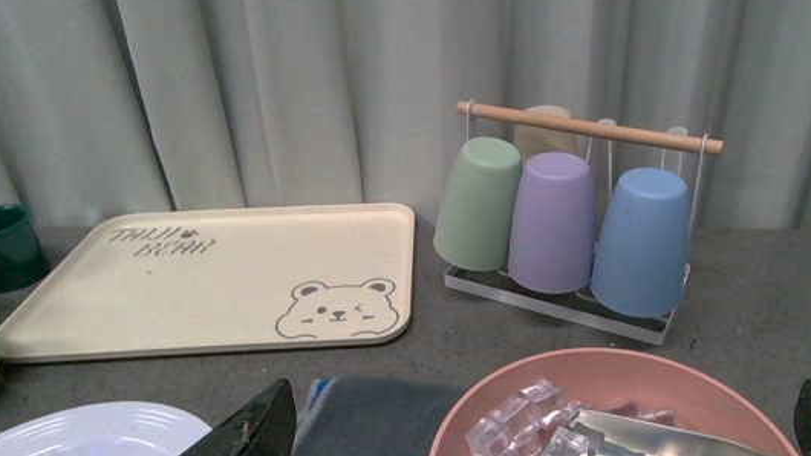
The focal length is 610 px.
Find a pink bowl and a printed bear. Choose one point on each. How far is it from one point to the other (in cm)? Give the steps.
Pink bowl: pixel (599, 377), depth ≈ 39.9 cm
Printed bear: pixel (323, 312), depth ≈ 60.2 cm
Gap across the image ≈ 23.5 cm
Depth gap = 60.2 − 39.9 = 20.3 cm
Straight-line distance = √(gap across the image² + depth gap²) = √(23.5² + 20.3²) = 31.1 cm
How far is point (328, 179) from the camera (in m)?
0.753
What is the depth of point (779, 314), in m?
0.602
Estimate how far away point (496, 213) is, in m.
0.541
